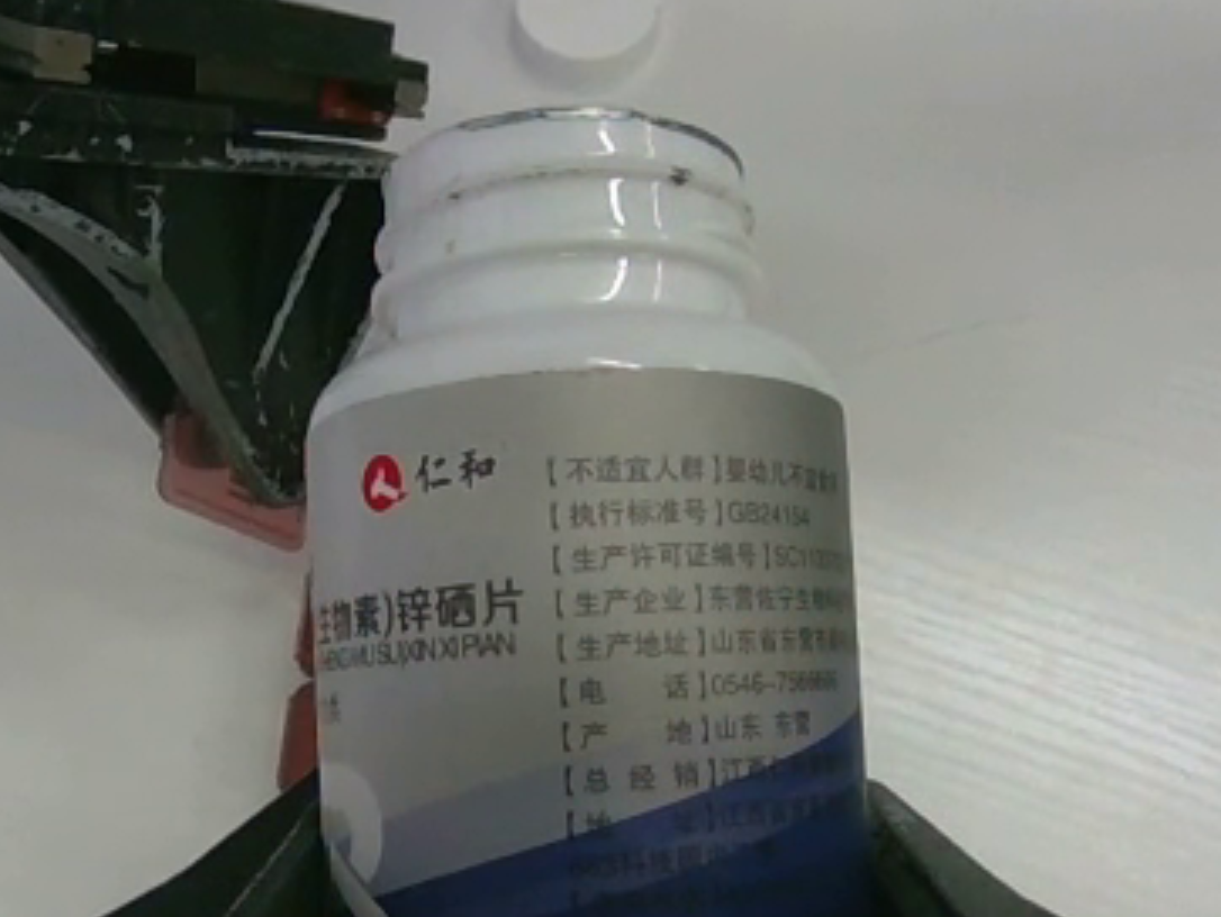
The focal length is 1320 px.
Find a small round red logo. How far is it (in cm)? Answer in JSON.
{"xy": [382, 477], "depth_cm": 10.7}
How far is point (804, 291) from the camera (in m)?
0.336
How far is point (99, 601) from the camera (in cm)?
32.0
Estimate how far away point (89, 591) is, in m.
0.321
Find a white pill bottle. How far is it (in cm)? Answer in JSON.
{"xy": [598, 844], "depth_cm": 10.1}
